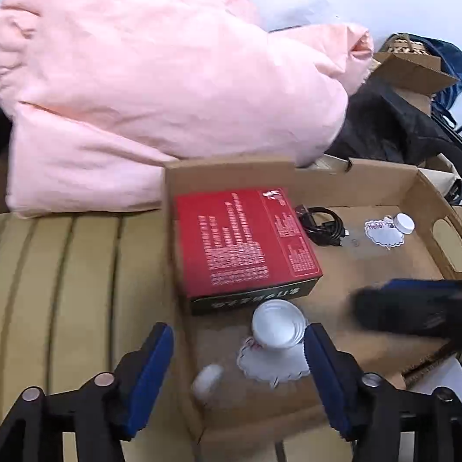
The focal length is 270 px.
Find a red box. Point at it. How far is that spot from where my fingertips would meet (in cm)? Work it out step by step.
Where the fingertips would meet: at (236, 329), depth ≈ 13.1 cm
Red box: at (244, 238), depth ≈ 20.9 cm
Ahead = object depth − fingertip depth = 20.9 − 13.1 = 7.8 cm
Right of the fingertips ≈ 0.6 cm
Down from the fingertips ≈ -5.1 cm
Straight-line distance = √(ahead² + right² + down²) = √(7.8² + 0.6² + (-5.1)²) = 9.3 cm
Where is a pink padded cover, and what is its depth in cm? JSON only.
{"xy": [161, 91], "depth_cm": 17.2}
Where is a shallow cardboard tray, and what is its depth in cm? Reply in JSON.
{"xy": [452, 247], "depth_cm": 24.3}
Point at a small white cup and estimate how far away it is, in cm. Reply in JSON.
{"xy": [277, 326], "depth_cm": 19.1}
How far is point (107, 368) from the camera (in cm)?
17.5
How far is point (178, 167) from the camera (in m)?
0.213
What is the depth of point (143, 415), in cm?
7.3
